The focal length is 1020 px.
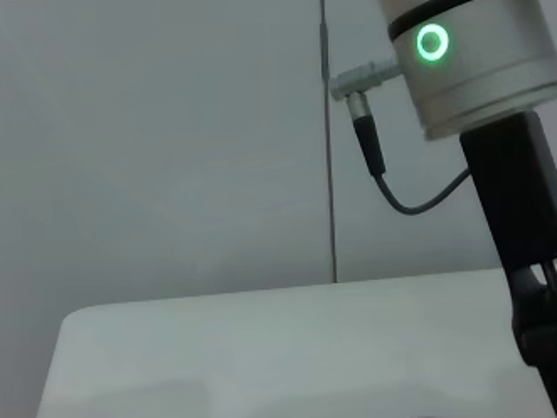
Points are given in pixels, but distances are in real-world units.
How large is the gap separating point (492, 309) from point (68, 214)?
34.4 centimetres

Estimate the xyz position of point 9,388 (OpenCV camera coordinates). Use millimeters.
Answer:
(-231, 154, 863)

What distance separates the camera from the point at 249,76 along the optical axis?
0.818 metres

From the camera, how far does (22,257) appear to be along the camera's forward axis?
0.833 metres

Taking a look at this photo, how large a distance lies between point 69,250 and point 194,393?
23.5 centimetres

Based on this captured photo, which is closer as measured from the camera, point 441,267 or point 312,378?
point 312,378

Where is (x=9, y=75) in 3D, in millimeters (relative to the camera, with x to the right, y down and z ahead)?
(-212, -106, 794)

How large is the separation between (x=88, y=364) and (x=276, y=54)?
29.0 cm

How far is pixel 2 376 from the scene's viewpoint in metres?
0.859

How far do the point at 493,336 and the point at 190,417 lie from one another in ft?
0.780

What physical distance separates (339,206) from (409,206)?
0.063 metres

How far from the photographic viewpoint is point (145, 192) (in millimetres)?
831

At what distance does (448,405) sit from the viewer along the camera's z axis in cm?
62.9

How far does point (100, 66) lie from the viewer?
0.801 m

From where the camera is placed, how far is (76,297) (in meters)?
0.848

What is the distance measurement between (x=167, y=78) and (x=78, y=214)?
0.441ft

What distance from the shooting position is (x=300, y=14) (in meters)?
0.810

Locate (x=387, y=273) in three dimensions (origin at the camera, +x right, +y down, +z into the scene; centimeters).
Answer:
(9.3, 5.6, 88.0)

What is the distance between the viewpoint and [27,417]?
0.874m
